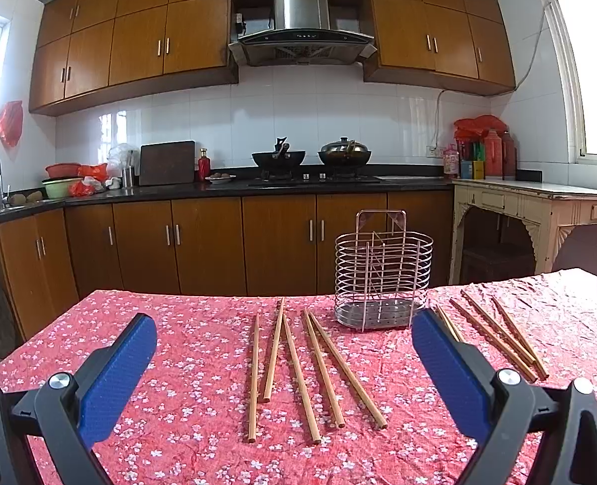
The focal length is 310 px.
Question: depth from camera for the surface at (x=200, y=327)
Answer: It's 0.45 m away.

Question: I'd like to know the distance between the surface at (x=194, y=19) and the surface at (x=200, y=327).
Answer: approx 1.84 m

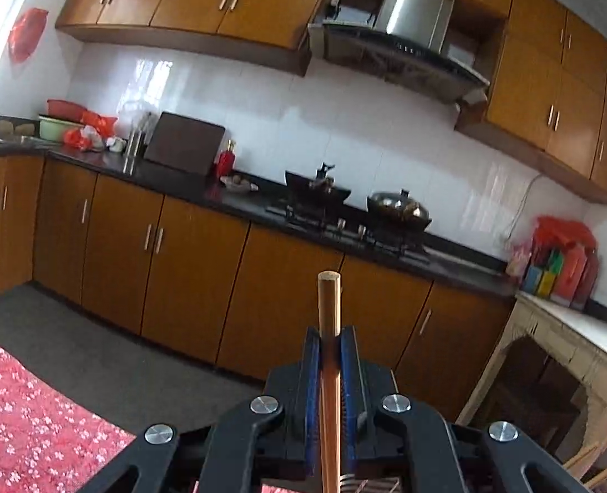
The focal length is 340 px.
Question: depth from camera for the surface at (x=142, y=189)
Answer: It's 1.28 m away.

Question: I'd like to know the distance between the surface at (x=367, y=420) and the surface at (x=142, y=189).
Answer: approx 1.41 m

